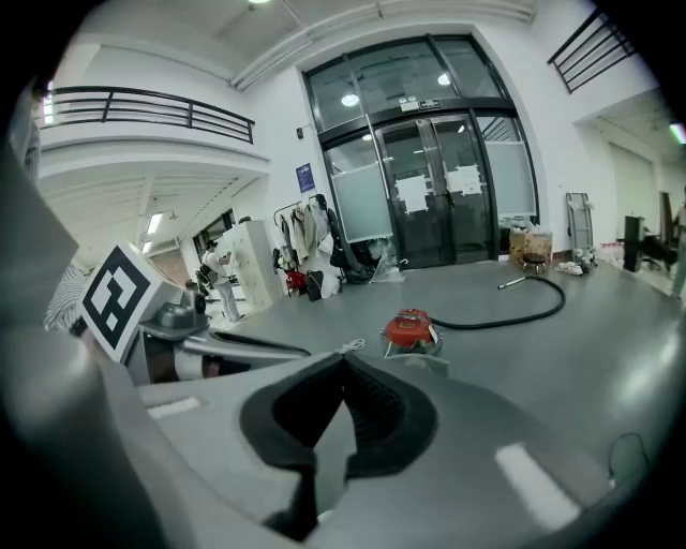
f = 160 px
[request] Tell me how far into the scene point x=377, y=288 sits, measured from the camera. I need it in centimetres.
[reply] About 227 cm from the camera.
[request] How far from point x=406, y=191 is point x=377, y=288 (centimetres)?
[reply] 163 cm
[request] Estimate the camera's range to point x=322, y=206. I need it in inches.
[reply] I'd estimate 91 in.
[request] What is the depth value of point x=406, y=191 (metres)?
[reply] Somewhere near 2.34 m.
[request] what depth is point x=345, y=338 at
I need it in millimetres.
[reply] Somewhere near 1389 mm.
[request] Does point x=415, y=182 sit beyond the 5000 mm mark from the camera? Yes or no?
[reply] No
